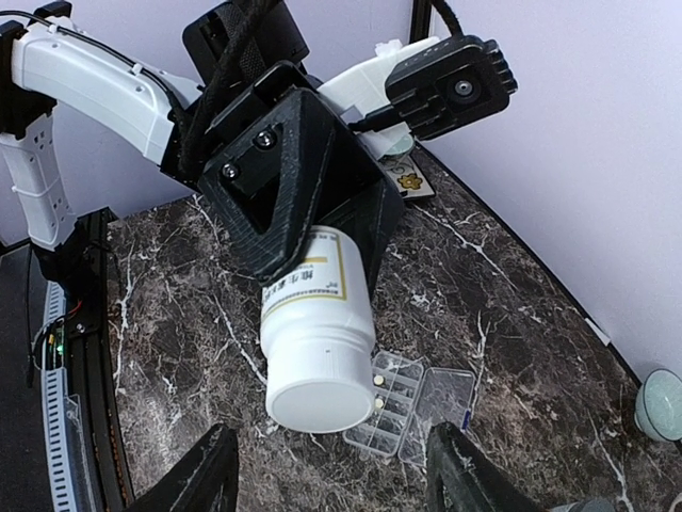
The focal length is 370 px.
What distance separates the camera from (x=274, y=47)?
0.638 ft

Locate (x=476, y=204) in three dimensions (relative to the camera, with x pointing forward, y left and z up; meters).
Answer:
(0.679, -0.289, 0.103)

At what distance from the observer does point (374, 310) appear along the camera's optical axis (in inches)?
20.42

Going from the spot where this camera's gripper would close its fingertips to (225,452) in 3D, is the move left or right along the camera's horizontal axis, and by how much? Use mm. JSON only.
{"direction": "left", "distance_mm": 28}

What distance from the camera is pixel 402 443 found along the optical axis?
15.38 inches

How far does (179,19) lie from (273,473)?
0.688m

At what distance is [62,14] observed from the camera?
223 mm

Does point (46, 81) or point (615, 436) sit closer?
point (46, 81)

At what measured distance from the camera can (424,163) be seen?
77.0 centimetres

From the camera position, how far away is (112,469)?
34.4 centimetres

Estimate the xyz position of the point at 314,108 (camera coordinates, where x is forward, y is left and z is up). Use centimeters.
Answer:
(13.9, 0.6, 6.0)

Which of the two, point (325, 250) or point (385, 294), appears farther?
point (385, 294)

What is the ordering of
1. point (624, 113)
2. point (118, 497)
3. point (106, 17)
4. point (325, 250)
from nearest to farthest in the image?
point (325, 250)
point (118, 497)
point (624, 113)
point (106, 17)

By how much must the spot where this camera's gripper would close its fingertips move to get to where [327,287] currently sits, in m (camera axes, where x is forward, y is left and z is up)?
(0.006, 0.001, 0.043)

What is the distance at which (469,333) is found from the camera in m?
0.492

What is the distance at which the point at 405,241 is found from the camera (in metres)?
0.610

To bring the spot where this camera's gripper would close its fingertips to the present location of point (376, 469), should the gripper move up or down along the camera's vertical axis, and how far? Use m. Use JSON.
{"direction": "down", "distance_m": 0.194}

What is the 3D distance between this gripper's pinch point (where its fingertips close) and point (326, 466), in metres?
0.338

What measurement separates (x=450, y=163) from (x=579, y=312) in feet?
1.391

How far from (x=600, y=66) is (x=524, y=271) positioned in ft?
1.173

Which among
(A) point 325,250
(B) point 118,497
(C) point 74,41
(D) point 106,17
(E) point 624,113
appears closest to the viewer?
(A) point 325,250

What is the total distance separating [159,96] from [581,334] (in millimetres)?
633

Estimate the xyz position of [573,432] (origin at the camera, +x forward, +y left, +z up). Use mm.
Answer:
(380, -330, -238)

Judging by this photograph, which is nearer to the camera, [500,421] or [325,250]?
[325,250]

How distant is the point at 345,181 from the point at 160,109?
164mm

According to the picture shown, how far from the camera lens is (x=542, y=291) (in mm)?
538

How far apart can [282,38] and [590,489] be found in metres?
0.584
